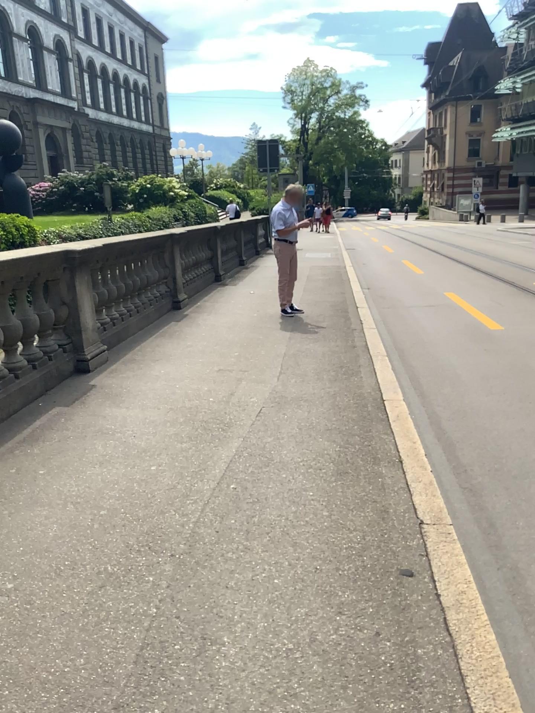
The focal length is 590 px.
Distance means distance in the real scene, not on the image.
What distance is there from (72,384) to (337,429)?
213 centimetres

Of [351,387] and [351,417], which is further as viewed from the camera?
[351,387]

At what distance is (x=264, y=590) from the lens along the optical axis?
87.1 inches

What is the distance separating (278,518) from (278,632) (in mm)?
760

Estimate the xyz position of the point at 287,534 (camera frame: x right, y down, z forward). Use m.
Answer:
(0.09, 0.82, 2.60)

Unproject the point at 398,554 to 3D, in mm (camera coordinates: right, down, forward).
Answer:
(547, 852, 2451)

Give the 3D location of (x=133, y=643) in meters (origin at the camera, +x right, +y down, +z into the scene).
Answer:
(-0.44, 0.97, 1.95)

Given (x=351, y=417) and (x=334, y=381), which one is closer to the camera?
(x=351, y=417)

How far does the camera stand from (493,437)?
12.5 ft

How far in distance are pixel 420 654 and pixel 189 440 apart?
2.02 m

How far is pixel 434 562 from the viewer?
7.87 ft

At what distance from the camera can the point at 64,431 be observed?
3.71 meters

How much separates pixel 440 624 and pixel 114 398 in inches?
114

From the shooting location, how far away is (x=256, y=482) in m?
3.10

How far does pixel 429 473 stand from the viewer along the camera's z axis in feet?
10.9

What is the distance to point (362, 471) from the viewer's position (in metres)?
3.22

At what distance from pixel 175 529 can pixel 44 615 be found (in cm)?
69

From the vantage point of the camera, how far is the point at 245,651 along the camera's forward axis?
1909mm

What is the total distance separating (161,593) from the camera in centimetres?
220

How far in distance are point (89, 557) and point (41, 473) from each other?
88cm

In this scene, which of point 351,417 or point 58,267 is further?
point 58,267
